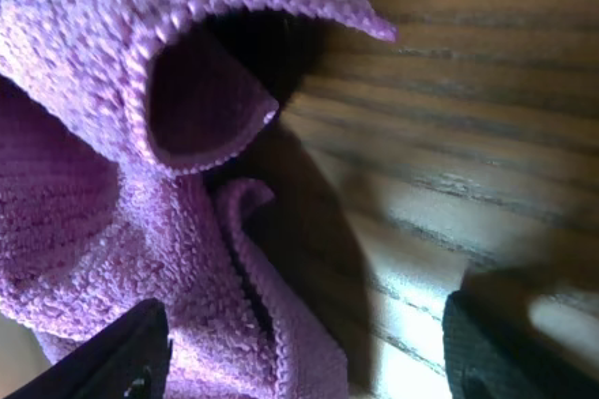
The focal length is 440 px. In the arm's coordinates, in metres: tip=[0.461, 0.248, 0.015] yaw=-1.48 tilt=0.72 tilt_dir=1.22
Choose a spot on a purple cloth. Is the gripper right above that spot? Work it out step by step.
Purple cloth: at (66, 113)
Spot straight below the gripper: (350, 295)
Gap right in the picture ≈ -0.035 m
Gap up in the picture ≈ 0.046 m
Picture right, in the arm's axes = (cos(yaw), sin(yaw)) = (cos(-1.48), sin(-1.48)) = (0.091, -0.996)
Picture up, in the arm's axes = (-sin(yaw), cos(yaw)) = (0.996, 0.091)
Move = gap right × picture right + gap up × picture up = -0.035 × (0.091, -0.996) + 0.046 × (0.996, 0.091) = (0.043, 0.039) m
New position = tip + move = (0.461, 0.248) + (0.043, 0.039) = (0.504, 0.287) m
Length of the move = √(0.043² + 0.039²) = 0.058 m
Lined up (within 0.02 m)? 0.058 ≥ 0.02, so no
